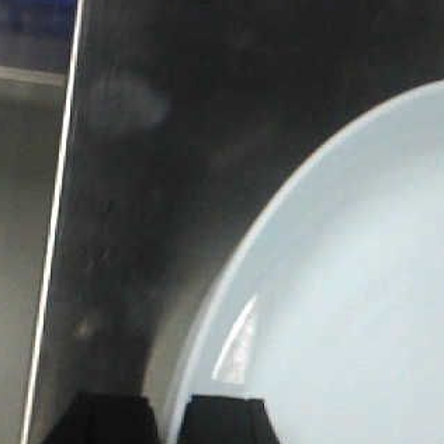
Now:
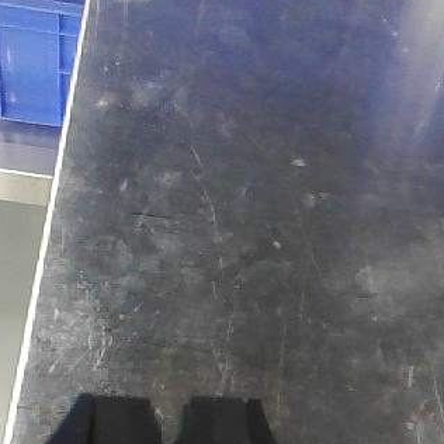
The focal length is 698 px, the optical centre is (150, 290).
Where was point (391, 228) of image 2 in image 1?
out of view
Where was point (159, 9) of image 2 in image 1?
[174, 133]
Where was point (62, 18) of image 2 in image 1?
out of view
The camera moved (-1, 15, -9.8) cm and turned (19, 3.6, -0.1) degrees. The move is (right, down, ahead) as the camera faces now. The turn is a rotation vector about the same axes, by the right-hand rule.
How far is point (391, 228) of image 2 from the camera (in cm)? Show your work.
In image 1: out of view, so can't triangulate
Estimated depth ≈ 27.1 cm
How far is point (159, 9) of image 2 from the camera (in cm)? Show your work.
In image 1: (174, 133)
Lens distortion: small
With the camera's turn undone = (174, 133) rotated by (-19, -3.6, 0.1) degrees = (130, 367)
Shift in y = 367 - 9 = 358 px
Pixels from centre = 367 - 290 = 77 px
Depth = (focal length · move down - pixels from centre · move ahead) / shift = (698 · 15 - 77 · (-9.8)) / 358 = (10470 - (-754.6)) / 358 = 11224.6 / 358 = 31.4 cm
